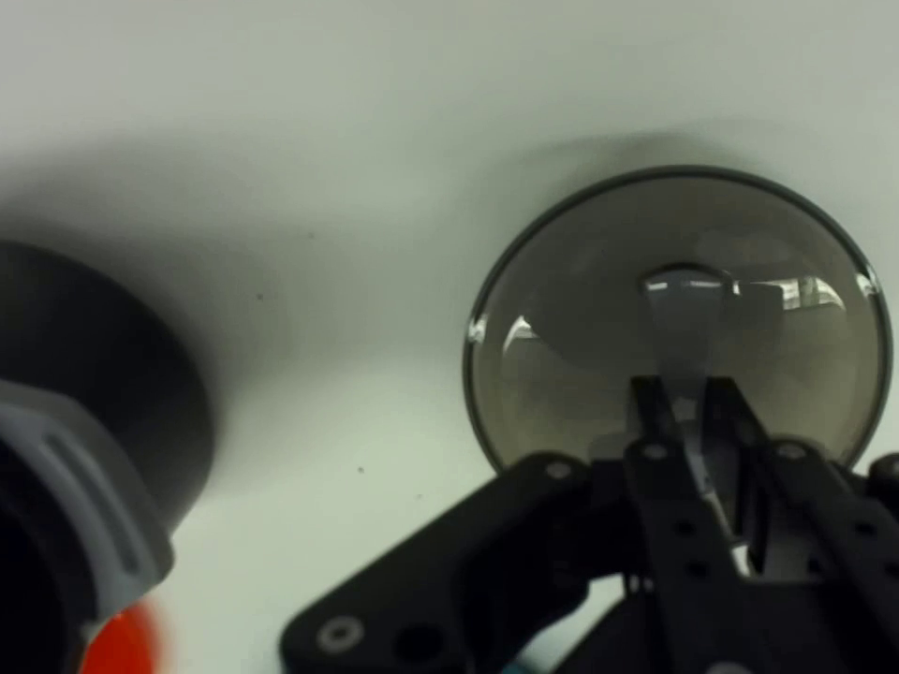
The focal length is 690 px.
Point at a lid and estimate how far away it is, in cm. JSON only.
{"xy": [691, 227], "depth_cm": 17.3}
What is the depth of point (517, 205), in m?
0.20
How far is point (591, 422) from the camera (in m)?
0.19
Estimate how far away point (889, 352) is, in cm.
18.3
